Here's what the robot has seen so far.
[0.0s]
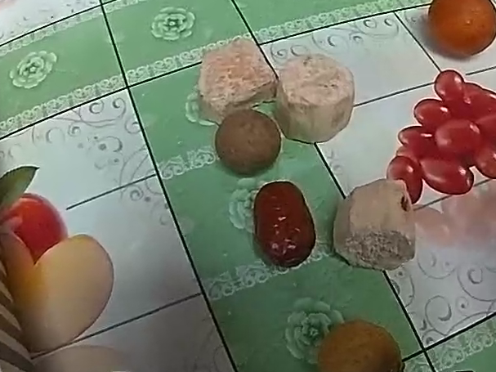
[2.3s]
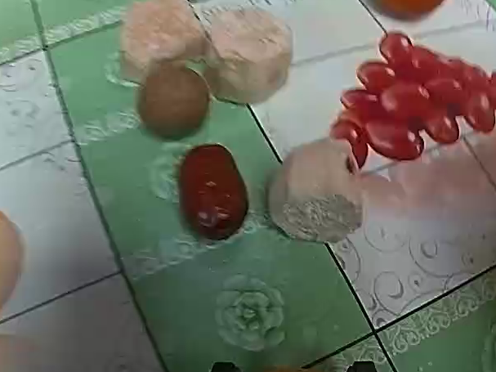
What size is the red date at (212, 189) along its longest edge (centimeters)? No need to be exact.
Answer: around 3cm
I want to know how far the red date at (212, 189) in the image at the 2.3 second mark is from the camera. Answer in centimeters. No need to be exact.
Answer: around 14cm
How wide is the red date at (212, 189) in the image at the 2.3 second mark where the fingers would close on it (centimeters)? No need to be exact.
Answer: around 2cm
